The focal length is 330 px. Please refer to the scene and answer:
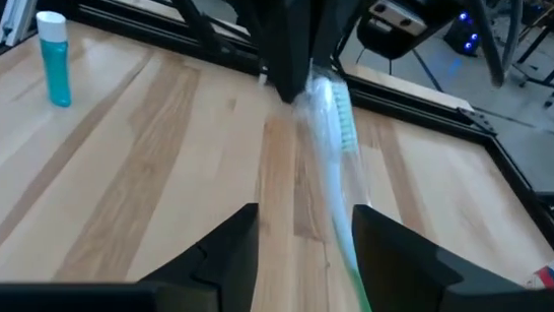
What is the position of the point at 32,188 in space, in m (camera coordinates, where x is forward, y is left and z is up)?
(0.273, 0.205, -0.027)

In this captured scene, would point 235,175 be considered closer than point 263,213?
No

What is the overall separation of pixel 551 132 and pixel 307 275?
4.07 m

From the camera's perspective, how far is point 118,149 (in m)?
0.33

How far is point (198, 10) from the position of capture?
0.49 metres

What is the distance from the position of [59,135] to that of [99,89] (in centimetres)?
9.0

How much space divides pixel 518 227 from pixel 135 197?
19.04 inches

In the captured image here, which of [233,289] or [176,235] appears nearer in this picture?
[233,289]

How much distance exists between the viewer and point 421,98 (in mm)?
619

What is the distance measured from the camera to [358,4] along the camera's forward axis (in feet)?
0.52

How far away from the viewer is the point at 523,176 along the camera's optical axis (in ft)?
1.71

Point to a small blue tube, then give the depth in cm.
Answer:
[53,58], 32.1 cm

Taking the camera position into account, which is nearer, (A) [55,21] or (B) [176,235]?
(B) [176,235]

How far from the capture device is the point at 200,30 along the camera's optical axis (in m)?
0.49

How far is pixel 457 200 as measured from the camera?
445mm

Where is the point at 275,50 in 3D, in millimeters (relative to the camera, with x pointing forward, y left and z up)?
(142, 1, 45)

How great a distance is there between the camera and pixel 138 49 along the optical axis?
48.5cm

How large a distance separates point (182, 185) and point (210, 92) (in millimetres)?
176
